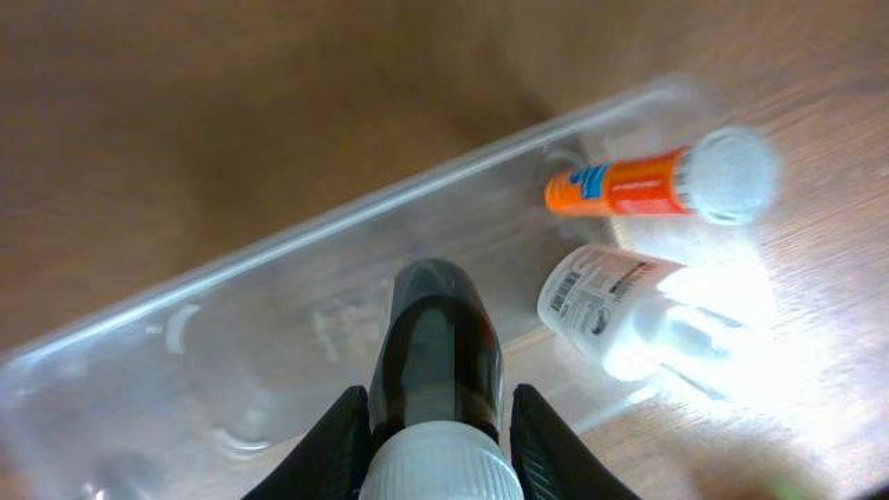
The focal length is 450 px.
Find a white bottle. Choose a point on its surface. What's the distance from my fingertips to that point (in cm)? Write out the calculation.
Where the fingertips would meet: at (440, 410), depth ≈ 9.5 cm
White bottle: at (646, 334), depth ≈ 18.7 cm
Forward = object depth − fingertip depth = 18.7 − 9.5 = 9.2 cm
Right of the fingertips ≈ 8.5 cm
Down from the fingertips ≈ 0.1 cm
Total distance = √(forward² + right² + down²) = √(9.2² + 8.5² + 0.1²) = 12.5 cm
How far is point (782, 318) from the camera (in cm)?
31.9
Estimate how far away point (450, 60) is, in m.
0.269
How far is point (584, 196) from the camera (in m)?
0.231
